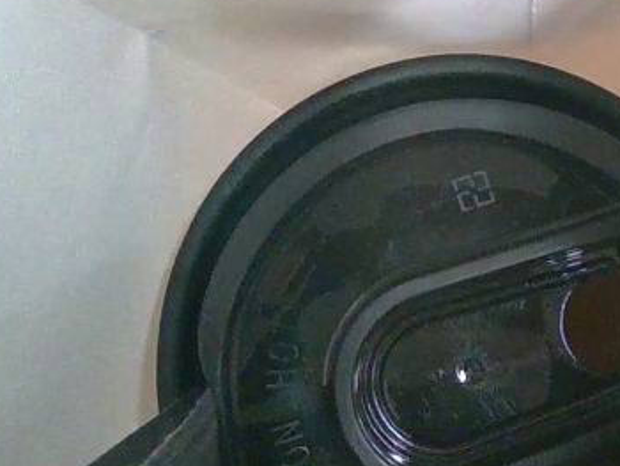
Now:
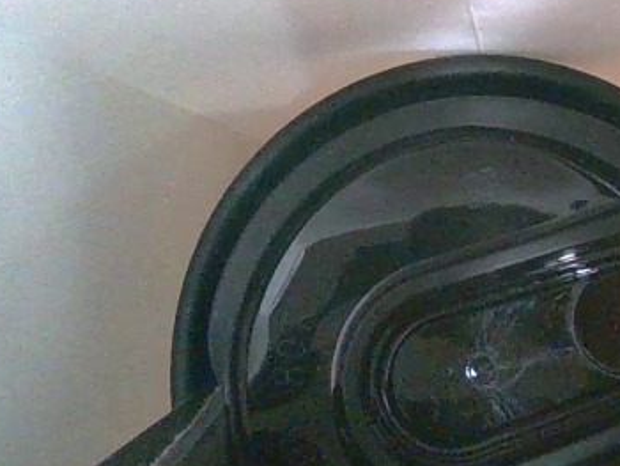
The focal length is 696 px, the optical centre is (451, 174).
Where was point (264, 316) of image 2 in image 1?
moved
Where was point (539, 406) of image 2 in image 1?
moved
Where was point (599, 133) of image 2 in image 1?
moved
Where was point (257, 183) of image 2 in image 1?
moved
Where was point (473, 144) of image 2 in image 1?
moved
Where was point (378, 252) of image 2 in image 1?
moved
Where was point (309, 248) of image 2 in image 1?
moved
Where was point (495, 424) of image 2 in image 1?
moved
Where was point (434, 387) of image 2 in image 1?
moved
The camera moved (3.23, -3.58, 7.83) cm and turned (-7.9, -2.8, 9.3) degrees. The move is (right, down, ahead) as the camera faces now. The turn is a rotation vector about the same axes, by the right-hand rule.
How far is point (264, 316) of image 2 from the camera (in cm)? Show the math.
In image 1: it moved, so can't triangulate
Depth by eye ~ 9.2 cm
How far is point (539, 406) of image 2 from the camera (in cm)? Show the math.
In image 1: it moved, so can't triangulate
Depth by eye ~ 9.1 cm
